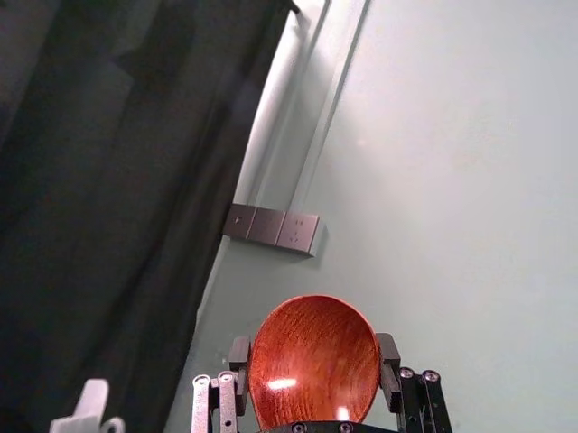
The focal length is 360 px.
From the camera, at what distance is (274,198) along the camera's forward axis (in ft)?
2.976

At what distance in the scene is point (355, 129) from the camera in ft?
2.823

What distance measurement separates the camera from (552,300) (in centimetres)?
57.7

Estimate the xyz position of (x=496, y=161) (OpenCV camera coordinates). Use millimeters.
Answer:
(403, -110, 685)

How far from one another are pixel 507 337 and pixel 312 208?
1.510 ft

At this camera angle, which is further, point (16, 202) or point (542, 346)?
point (16, 202)

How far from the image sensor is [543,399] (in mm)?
544

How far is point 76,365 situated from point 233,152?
0.607 m

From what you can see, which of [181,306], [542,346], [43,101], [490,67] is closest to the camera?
[542,346]

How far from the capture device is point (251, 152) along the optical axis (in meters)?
0.963

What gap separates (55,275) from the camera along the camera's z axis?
0.705 m

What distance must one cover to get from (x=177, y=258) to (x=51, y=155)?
0.346 metres

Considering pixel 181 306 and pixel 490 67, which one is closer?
pixel 490 67

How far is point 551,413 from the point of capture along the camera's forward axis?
53.5 centimetres

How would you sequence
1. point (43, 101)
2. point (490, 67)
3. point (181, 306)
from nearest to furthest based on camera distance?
point (43, 101) < point (490, 67) < point (181, 306)

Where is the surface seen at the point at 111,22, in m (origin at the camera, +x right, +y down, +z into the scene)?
(-0.358, -0.397, 0.714)

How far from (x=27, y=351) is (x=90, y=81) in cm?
54.6

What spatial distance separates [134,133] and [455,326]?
0.754m

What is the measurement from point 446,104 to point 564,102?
0.206 m

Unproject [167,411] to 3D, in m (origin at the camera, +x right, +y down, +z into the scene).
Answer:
(-0.288, 0.464, 0.840)

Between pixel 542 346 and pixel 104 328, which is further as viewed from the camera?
pixel 104 328

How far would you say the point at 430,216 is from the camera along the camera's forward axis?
0.715 meters

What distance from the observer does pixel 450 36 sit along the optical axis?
2.663 ft
